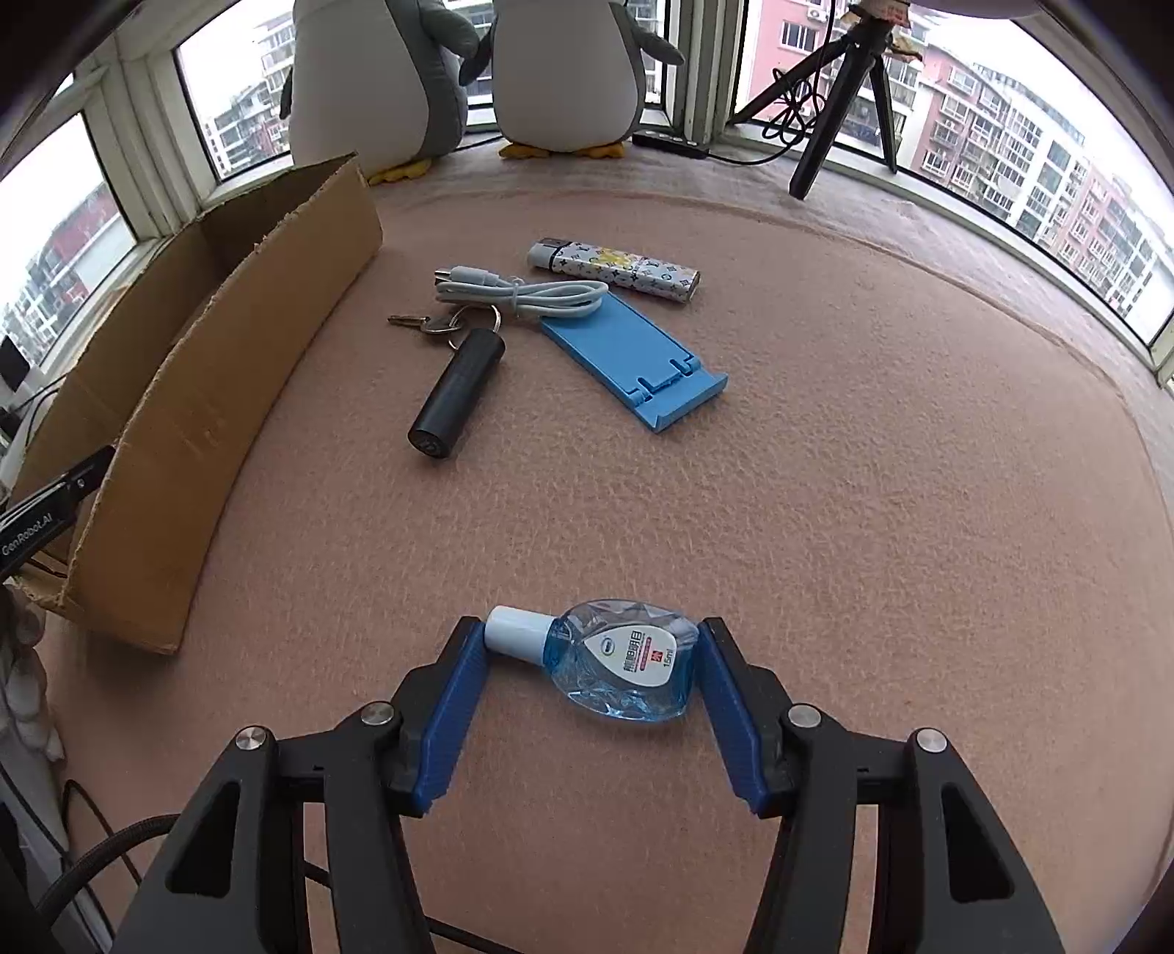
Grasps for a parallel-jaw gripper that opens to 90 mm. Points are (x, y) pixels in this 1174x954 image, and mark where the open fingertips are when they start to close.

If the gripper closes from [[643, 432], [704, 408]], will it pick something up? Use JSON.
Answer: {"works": false, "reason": "finger_hits_object"}

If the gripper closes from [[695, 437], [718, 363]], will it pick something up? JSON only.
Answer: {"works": false, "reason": "slips"}

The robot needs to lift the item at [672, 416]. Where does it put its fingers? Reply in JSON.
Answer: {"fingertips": [[667, 387], [719, 431]]}

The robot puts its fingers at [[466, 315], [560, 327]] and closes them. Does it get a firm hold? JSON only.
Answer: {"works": false, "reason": "misses"}

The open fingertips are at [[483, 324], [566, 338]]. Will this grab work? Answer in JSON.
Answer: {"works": false, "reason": "misses"}

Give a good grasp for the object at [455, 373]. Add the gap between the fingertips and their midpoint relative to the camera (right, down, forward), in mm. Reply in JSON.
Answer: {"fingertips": [[422, 390], [510, 406]], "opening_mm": 38, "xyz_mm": [-46, -41, 159]}

